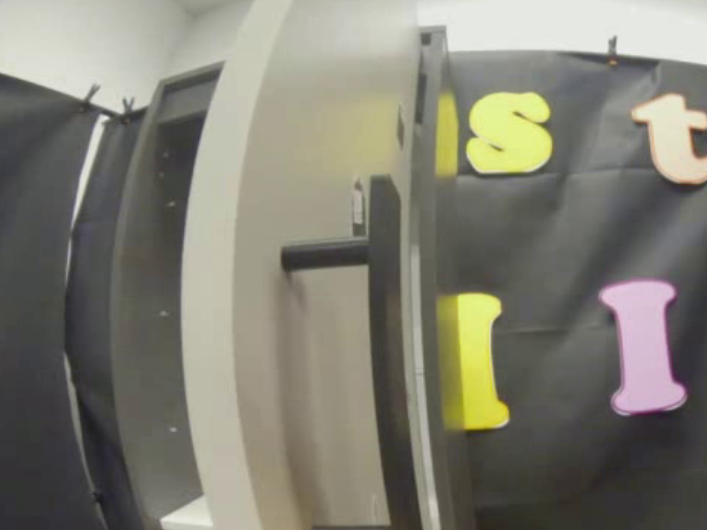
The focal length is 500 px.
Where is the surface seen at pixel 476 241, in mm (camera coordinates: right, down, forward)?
(261, -60, 1045)

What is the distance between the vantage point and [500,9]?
3.982ft

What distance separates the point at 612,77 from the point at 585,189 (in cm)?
38.0

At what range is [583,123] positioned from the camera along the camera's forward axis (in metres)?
1.04

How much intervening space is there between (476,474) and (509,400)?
19.7 centimetres

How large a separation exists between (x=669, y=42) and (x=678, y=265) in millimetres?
743

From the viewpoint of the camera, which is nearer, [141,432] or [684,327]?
[141,432]

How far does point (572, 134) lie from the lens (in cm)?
103.7

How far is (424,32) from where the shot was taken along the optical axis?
0.55m

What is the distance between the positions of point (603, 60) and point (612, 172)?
38.7 cm

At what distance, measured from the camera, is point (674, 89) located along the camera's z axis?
973mm

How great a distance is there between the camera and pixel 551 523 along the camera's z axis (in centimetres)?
84.0

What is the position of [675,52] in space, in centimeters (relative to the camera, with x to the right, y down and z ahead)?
(74.3, -70.0, 100.8)

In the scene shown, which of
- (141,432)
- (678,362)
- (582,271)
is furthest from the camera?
(582,271)

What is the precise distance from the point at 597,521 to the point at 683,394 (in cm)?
37.0

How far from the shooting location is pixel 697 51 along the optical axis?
3.237 ft

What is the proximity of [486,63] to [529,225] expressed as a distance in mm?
513

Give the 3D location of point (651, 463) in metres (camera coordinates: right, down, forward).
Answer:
(0.588, 0.457, 0.788)

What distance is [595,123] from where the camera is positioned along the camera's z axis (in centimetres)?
102.7

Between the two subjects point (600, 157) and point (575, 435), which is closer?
point (575, 435)

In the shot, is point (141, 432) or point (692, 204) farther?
point (692, 204)

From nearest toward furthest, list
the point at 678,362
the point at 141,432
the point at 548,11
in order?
the point at 141,432 < the point at 678,362 < the point at 548,11

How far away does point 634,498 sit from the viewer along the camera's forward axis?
785 mm
